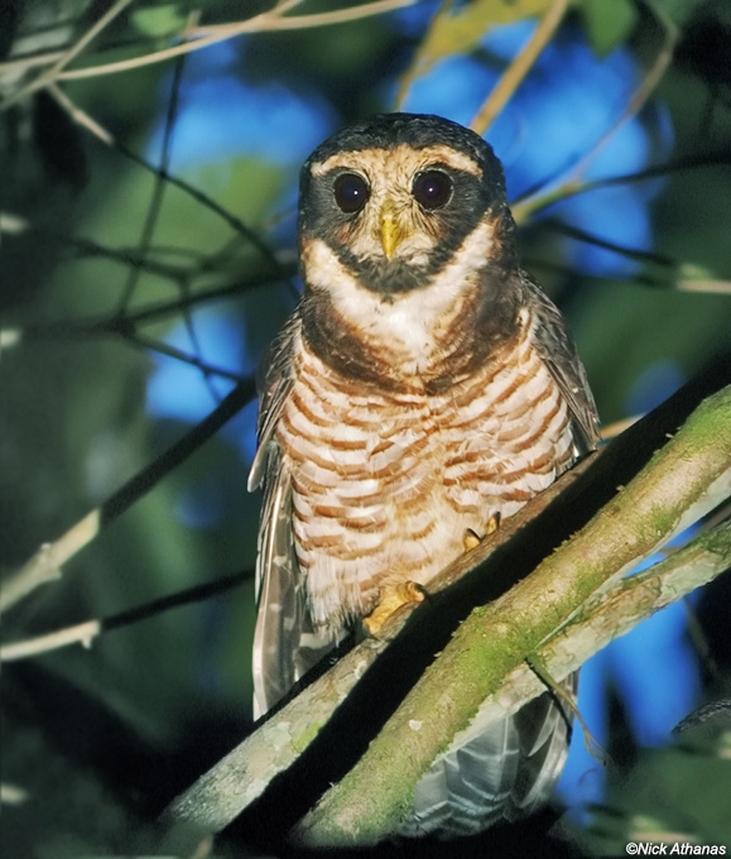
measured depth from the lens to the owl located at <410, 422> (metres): 0.747
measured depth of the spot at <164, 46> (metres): 0.803
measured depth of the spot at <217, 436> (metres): 0.798
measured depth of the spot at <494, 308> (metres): 0.760
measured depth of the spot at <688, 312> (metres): 0.751
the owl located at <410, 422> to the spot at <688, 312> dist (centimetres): 16.0
